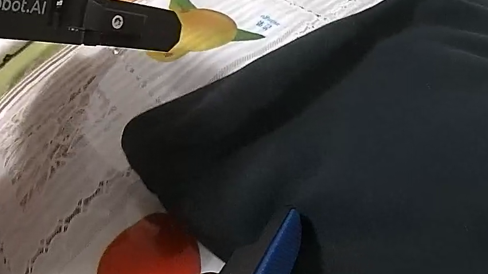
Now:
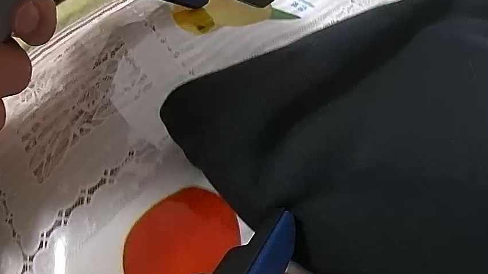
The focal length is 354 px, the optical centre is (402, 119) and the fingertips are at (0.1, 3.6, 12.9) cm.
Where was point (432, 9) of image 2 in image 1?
[388, 20]
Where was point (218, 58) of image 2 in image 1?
[182, 85]
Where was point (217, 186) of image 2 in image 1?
[178, 212]
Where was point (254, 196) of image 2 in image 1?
[221, 216]
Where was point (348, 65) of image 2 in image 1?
[297, 87]
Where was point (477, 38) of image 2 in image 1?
[440, 47]
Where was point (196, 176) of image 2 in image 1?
[157, 204]
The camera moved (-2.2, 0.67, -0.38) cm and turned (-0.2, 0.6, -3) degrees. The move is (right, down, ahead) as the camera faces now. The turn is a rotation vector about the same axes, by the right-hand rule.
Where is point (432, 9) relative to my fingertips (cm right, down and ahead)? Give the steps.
Same point in image 1: (388, 20)
Lens distortion: small
Without the rotation = (388, 20) rotated by (0.2, -0.6, 3) degrees = (390, 18)
Parallax in x = 390 - 432 = -42 px
Pixels from centre = 390 - 402 = -12 px
Depth = (focal length * move right - pixels from centre * move ahead) / parallax = (354 * (-2.2) - (-12) * (-0.38)) / (-42) = (-778.8 - 4.56) / (-42) = -783.36 / (-42) = 18.7 cm
Right of the camera ≈ 1.6 cm
Down from the camera ≈ -6.0 cm
Offset = (right, down, depth) - fingertips = (1.6, -6.0, 18.7) - (0.1, 3.6, 12.9) = (1.5, -9.6, 5.8) cm
If I closed now, would that point be between the fingertips? no
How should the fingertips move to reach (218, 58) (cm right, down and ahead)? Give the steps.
Same point in image 1: (182, 85)
Lens distortion: too large to triangulate
Depth ≈ 16.4 cm
Right of the camera ≈ -9.6 cm
Down from the camera ≈ -3.2 cm
Offset = (right, down, depth) - fingertips = (-9.6, -3.2, 16.4) - (0.1, 3.6, 12.9) = (-9.7, -6.8, 3.5) cm
If I closed now, would that point be between the fingertips? no
